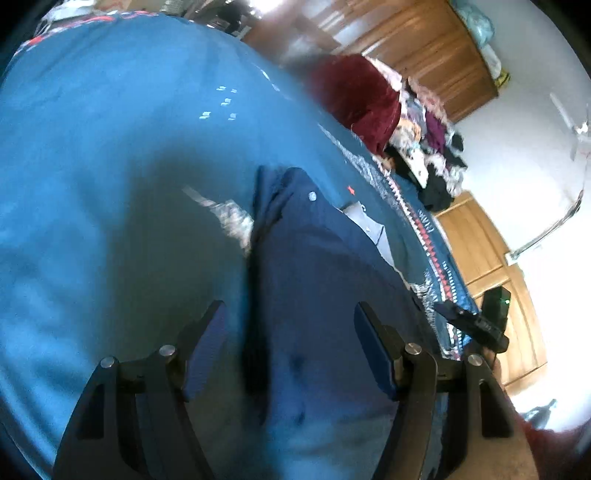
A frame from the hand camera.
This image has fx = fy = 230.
Input: Point to a blue bedspread.
Output: (111,155)
Input: Tell me the distance between the spot at pixel (262,129) and the metal button at (313,196). Measure in inches.
Output: 6.0
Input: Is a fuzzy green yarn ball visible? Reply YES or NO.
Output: NO
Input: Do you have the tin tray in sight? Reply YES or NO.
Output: NO
Input: Identify whichever of the spot at pixel (442,113) and the dark red blanket lies farther from the camera.
Output: spot at pixel (442,113)
